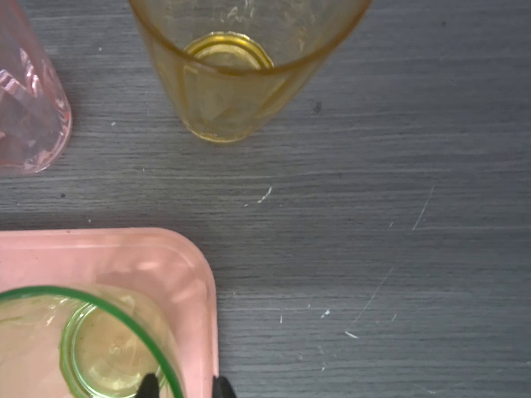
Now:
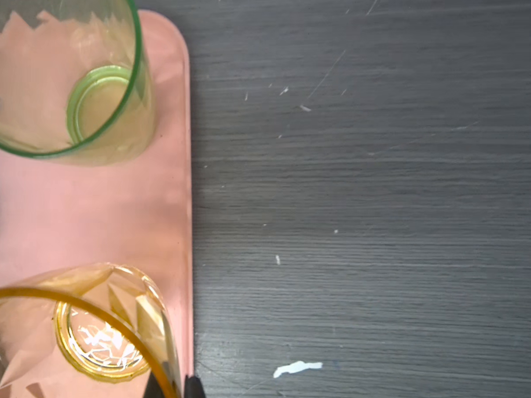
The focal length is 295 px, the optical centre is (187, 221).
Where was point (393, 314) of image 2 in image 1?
out of view
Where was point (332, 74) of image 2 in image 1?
[379, 295]
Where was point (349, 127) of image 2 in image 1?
[403, 360]
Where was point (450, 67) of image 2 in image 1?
[509, 293]
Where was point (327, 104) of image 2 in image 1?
[376, 331]
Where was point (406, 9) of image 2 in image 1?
[455, 227]
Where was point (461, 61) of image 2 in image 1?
[521, 288]
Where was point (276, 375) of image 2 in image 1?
out of view
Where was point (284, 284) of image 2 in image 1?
out of view
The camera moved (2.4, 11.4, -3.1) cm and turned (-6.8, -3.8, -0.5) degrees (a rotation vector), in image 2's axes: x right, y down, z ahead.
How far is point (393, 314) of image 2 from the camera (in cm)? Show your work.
Same point in image 1: out of view, so can't triangulate
Depth ≈ 19.7 cm
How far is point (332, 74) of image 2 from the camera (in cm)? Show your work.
Same point in image 1: (379, 295)
Lens distortion: small, but non-square pixels can throw off triangulation
Depth ≈ 19.7 cm
